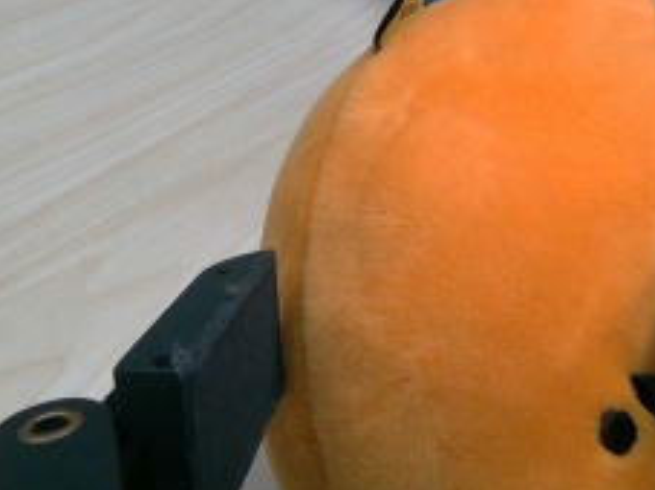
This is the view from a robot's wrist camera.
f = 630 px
Prompt: Which is closest to the camera between the spot at (500,286) and the spot at (217,332)?
Response: The spot at (217,332) is in front.

Prompt: Distance of the spot at (393,410) from the lens?
Response: I'd estimate 3.4 inches.

Prompt: So how far away from us is the spot at (653,341) in this picture?
Response: Depth: 3.3 inches.

Prompt: Where along the depth axis is the spot at (569,96), counting from the camera?
Response: That's 4.2 inches.

Prompt: What's the camera's distance to the spot at (506,56)?
Response: It's 3.8 inches away.

Prompt: Estimate depth: the spot at (327,142).
Response: It's roughly 3.9 inches from the lens.

Prompt: What's the distance between the spot at (506,56) and the spot at (217,332)?
Response: I'd say 2.4 inches.

